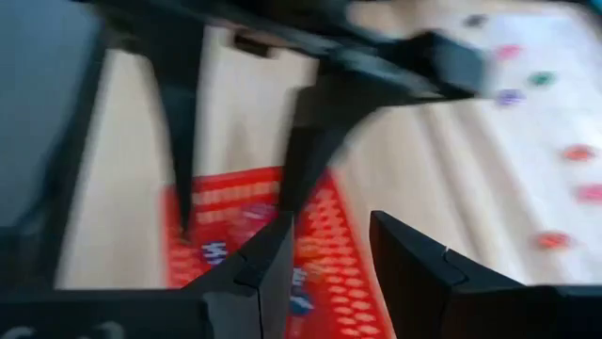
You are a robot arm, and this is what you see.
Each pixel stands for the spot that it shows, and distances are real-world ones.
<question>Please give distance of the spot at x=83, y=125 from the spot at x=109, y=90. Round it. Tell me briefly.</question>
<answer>It comes to 0.04 m.</answer>
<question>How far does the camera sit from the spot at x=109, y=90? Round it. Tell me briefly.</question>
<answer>Approximately 0.28 m.</answer>
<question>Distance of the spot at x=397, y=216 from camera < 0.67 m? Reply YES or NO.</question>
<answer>YES</answer>
